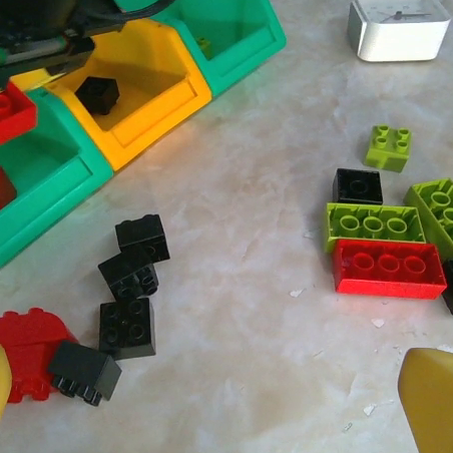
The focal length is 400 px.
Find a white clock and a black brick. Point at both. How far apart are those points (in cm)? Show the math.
White clock: at (398, 24), depth ≈ 39.6 cm
Black brick: at (98, 92), depth ≈ 38.2 cm
Difference across the image ≈ 30.9 cm
Depth difference = 39.6 - 38.2 = 1.4 cm
Total distance = sqrt(difference across the image^2 + depth difference^2) = sqrt(30.9^2 + 1.4^2) = 30.9 cm
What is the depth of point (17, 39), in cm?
17.3
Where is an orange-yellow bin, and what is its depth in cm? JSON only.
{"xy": [148, 119], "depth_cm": 33.1}
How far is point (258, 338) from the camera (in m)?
0.253
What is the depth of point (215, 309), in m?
0.267
